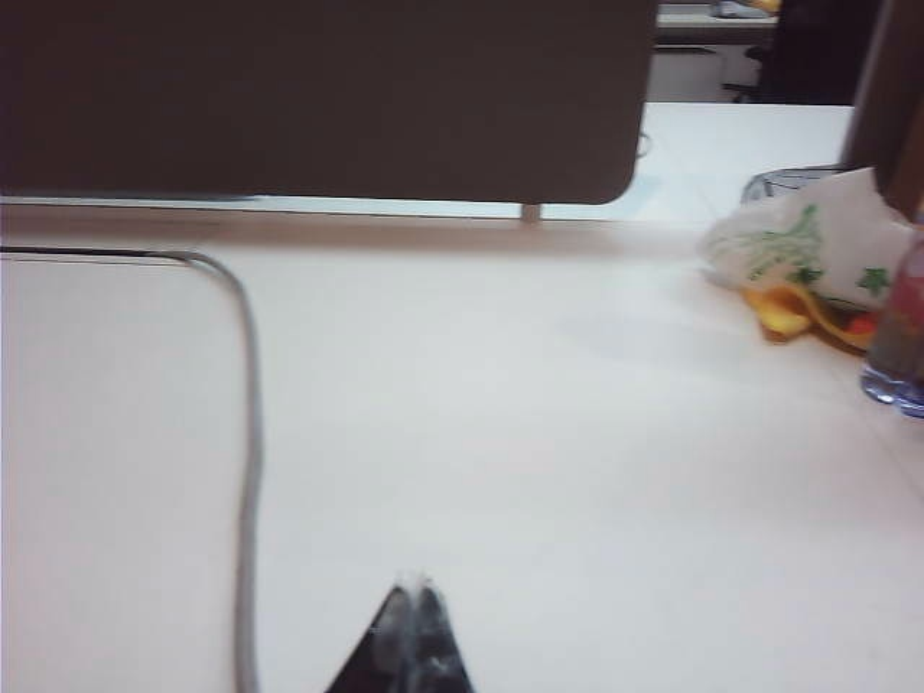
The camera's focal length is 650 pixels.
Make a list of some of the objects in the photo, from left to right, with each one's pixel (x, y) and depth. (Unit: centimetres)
- gray cable: [244, 647]; 25.7 cm
- dark desk divider panel: [527, 101]; 62.9 cm
- yellow banana peel: [786, 312]; 49.2 cm
- white plastic bag: [835, 237]; 45.8 cm

